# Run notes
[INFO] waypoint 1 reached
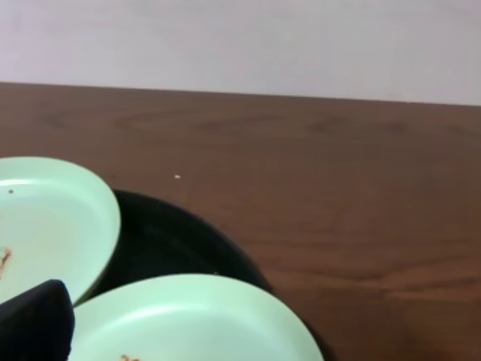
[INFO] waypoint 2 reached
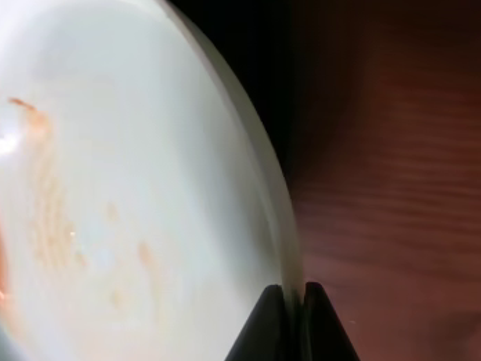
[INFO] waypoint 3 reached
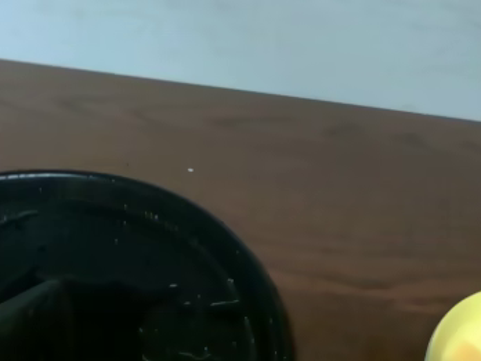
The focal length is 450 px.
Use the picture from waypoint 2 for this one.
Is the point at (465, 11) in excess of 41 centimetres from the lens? no
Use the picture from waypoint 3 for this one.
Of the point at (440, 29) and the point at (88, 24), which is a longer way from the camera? the point at (88, 24)
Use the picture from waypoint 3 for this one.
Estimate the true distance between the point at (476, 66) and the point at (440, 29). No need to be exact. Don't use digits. seven centimetres
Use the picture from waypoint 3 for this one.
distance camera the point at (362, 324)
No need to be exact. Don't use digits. thirty centimetres
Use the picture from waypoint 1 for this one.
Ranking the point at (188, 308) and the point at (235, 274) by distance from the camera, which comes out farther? the point at (235, 274)
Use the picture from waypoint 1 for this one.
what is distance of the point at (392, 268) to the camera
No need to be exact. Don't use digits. thirty-four centimetres
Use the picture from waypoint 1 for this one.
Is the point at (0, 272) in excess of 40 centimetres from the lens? no
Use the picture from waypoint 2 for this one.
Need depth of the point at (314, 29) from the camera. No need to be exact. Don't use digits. nineteen centimetres
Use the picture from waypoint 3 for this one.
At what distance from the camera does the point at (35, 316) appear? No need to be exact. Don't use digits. nine centimetres
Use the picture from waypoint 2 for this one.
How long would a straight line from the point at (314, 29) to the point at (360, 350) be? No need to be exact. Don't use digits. sixteen centimetres
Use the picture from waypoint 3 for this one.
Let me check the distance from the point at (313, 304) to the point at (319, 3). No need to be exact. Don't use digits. thirty-nine centimetres
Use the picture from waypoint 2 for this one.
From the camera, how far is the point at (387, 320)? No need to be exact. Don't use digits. twenty-two centimetres
